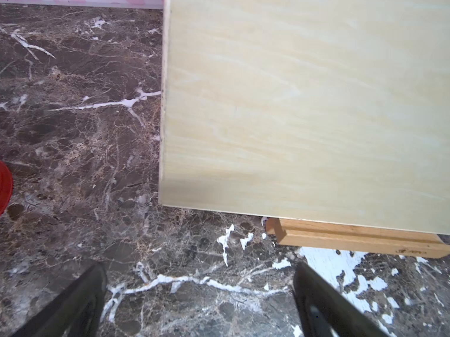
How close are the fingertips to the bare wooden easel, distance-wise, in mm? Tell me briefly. 141 mm.
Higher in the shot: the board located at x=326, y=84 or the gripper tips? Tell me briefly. The board located at x=326, y=84 is higher in the shot.
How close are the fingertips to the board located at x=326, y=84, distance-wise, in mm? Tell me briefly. 118 mm.
